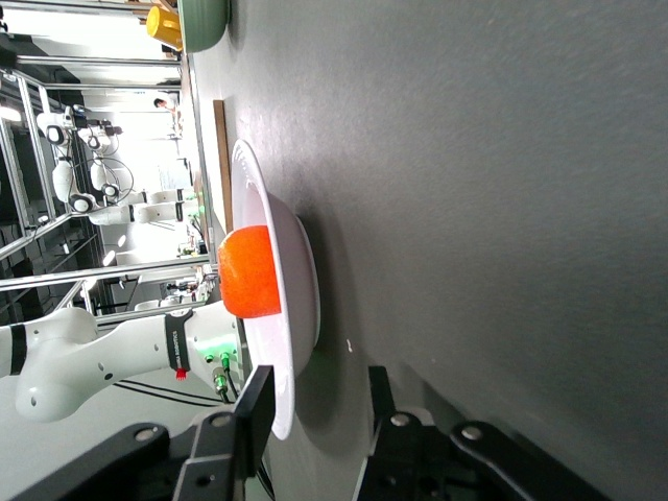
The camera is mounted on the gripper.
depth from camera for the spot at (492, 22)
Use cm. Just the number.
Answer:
9.6
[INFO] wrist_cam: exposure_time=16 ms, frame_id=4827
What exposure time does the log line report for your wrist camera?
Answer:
The log line reports an exposure time of 16 ms.
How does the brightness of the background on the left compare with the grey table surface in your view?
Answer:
The background on the left is much brighter, with some areas nearly washed out, while the table surface is darker.
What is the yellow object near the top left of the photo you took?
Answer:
A yellow mug
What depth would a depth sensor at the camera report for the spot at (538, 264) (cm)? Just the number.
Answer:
9.2
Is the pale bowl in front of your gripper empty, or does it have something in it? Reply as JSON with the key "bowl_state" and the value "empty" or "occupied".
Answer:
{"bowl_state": "occupied"}
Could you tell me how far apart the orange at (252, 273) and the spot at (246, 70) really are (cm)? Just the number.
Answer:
26.2
